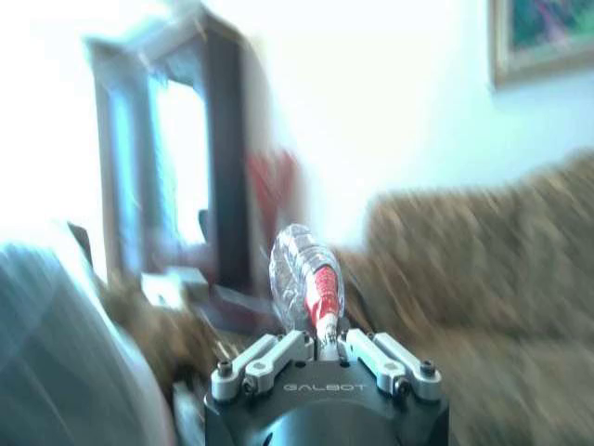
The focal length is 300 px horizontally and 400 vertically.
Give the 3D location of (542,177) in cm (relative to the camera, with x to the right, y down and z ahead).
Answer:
(115.8, -17.8, 143.2)

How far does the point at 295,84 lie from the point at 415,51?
0.913m

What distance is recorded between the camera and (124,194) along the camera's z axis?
310.1cm

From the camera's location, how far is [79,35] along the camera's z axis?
309.3 cm

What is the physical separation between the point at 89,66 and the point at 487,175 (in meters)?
3.756

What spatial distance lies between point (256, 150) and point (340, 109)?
0.813m

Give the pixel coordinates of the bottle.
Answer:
(304,271)

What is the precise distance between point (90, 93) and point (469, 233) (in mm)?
3654

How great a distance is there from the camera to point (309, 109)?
7.691 ft

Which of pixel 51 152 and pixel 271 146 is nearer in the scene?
pixel 271 146

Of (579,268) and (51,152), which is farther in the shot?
(51,152)

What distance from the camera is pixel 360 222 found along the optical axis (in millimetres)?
2127

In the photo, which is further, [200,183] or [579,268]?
[200,183]

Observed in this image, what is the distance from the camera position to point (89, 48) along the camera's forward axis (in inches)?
124.02

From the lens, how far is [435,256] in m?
1.568

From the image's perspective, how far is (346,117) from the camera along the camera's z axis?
2180mm

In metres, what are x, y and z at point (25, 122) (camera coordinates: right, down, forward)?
(-2.513, -0.715, 2.741)

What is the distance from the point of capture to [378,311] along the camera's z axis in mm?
1279
